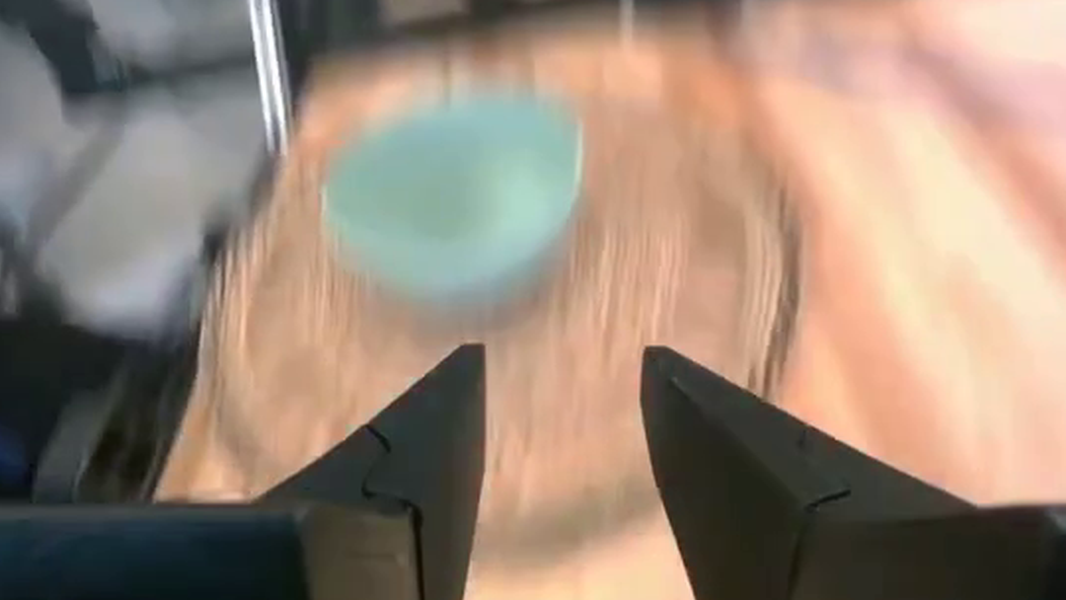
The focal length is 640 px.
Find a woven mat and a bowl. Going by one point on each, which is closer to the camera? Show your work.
Woven mat: at (662, 279), depth ≈ 37.5 cm
Bowl: at (449, 192), depth ≈ 42.1 cm
Compare the depths: 37.5 < 42.1
Answer: woven mat
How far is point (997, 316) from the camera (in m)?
0.32
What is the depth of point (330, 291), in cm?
41.8
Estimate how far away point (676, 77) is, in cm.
50.5
